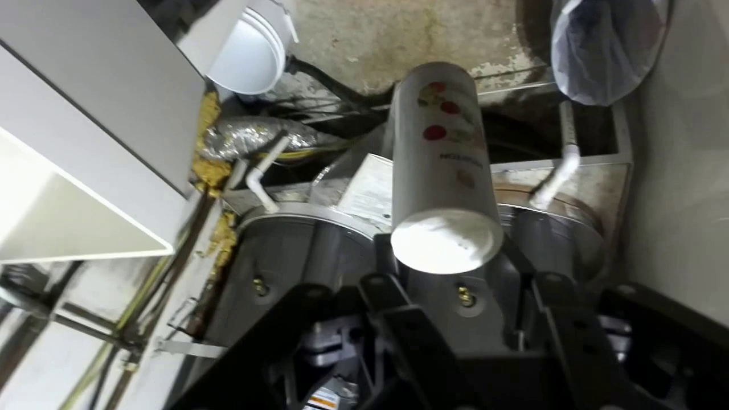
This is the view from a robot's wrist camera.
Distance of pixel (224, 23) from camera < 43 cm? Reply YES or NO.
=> NO.
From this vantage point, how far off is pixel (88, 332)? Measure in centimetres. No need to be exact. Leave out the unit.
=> 109
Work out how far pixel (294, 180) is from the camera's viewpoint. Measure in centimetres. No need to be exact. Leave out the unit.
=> 133
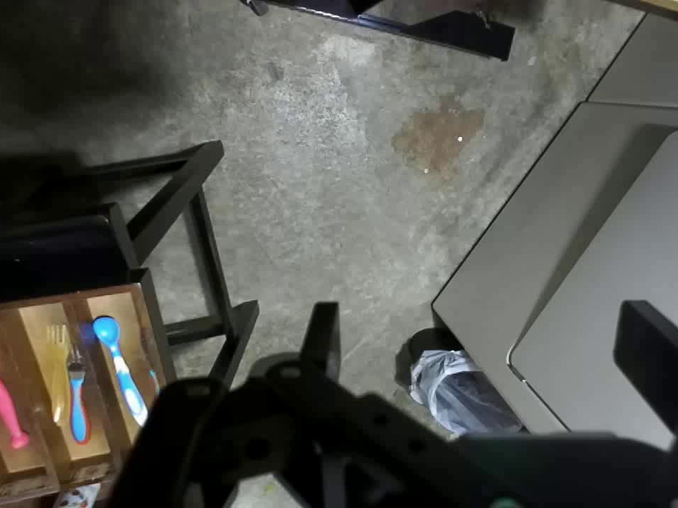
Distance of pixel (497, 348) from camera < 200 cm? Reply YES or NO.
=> YES.
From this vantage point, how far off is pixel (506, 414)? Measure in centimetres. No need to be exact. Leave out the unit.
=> 135
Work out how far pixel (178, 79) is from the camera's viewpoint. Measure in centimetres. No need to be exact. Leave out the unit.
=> 113
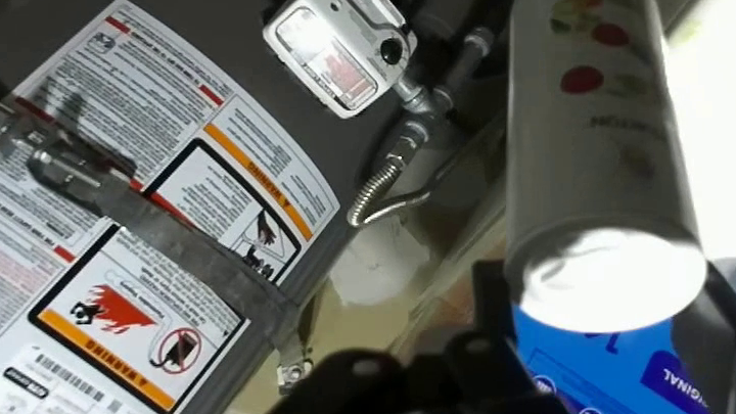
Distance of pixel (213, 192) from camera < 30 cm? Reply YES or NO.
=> NO.
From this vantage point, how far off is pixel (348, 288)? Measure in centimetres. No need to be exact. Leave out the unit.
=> 123
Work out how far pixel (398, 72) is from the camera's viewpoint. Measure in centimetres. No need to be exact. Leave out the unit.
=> 75
